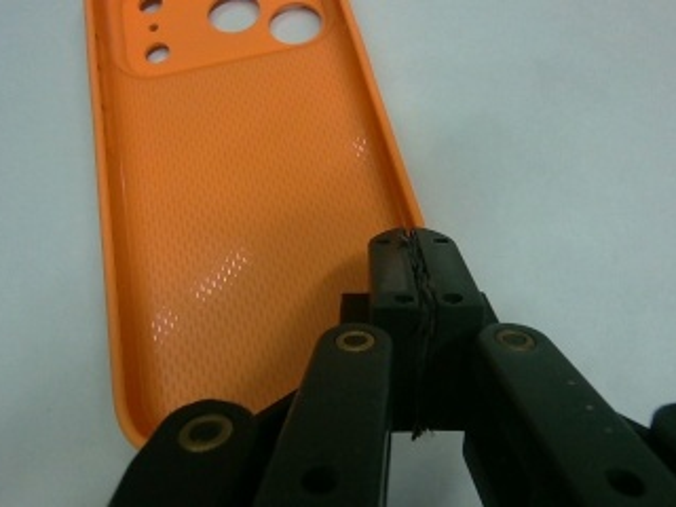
### I wonder if the case @ (235, 191) is further away from the camera than the spot at pixel (457, 260).
yep

### how far is it the case @ (235, 191) to the spot at pixel (250, 258)
2.0 centimetres

### Of the spot at pixel (389, 79) and the spot at pixel (569, 341), which one is farther from the camera?
the spot at pixel (389, 79)

### What depth would a depth sensor at the camera report for the spot at pixel (250, 258)?
11.6 centimetres

### Estimate the true distance between the spot at pixel (298, 77) and the spot at pixel (389, 79).
2.7 centimetres

### Camera-to-spot at pixel (24, 351) range?
11.3 centimetres

